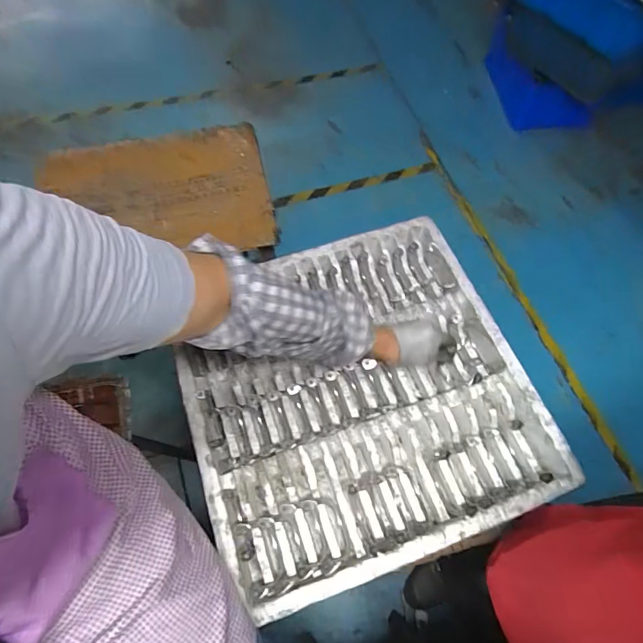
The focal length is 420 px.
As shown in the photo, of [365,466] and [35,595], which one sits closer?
[35,595]

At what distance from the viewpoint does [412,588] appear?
3.412ft

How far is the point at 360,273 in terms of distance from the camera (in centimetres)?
82.7

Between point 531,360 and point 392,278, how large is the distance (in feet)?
2.649

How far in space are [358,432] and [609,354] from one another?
138.0 centimetres

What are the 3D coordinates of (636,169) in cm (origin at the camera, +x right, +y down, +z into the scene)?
(135.7, -65.4, 180.9)

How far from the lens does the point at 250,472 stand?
0.638 metres

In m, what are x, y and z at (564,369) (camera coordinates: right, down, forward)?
(0.777, 0.152, 1.340)

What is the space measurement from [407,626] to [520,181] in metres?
1.913

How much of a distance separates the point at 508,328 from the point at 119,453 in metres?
1.290

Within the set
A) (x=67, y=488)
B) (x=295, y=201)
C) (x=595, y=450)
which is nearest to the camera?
(x=67, y=488)

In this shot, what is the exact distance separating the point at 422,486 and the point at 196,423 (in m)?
0.368

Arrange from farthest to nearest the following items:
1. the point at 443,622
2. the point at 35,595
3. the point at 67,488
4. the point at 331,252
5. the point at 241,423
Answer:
the point at 443,622
the point at 331,252
the point at 241,423
the point at 67,488
the point at 35,595

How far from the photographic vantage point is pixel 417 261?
0.833m

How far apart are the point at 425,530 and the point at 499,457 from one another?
0.576ft

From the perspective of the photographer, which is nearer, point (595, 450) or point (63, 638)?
point (63, 638)

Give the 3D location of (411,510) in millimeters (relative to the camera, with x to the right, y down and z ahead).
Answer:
(137, 287, 634)

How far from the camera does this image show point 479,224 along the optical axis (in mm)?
1593

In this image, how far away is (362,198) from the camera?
5.561 ft

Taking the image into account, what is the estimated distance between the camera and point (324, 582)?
57.1 centimetres

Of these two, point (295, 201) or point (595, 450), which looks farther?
point (295, 201)

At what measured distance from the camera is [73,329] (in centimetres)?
22.6

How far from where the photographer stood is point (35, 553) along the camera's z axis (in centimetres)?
37.7
